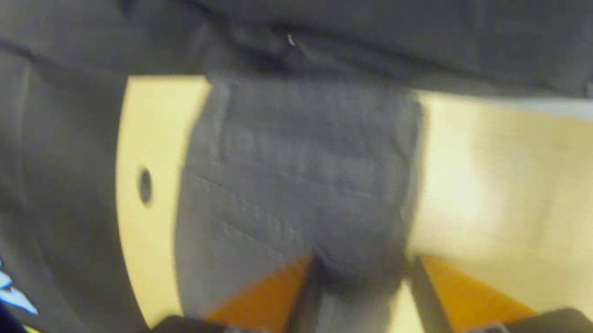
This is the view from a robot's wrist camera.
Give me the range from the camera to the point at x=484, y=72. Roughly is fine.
Close to 51 cm.
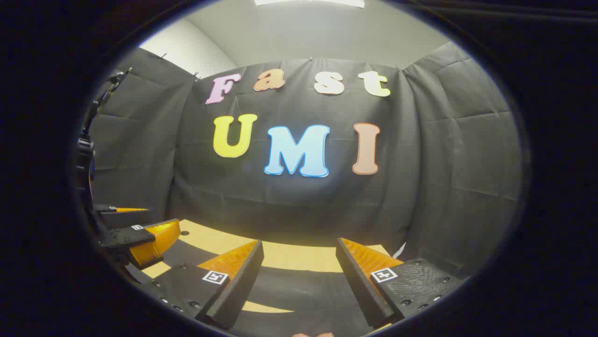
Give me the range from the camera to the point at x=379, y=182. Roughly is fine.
Close to 73 cm.
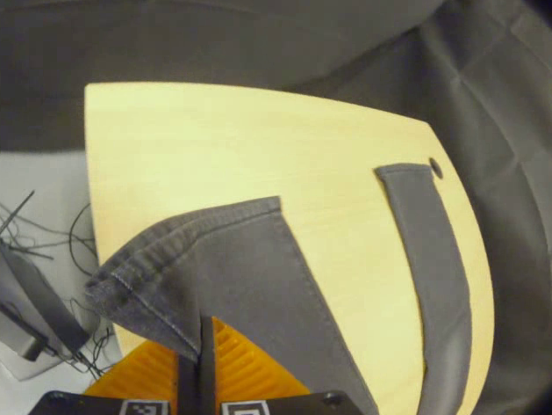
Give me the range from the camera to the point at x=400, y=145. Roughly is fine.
Close to 54 cm.
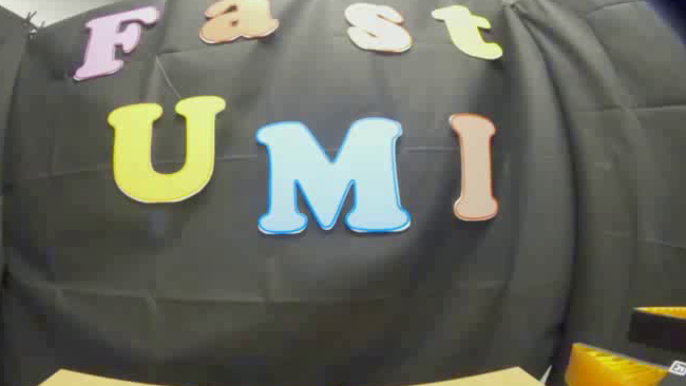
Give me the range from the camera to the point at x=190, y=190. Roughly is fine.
Close to 81 cm.
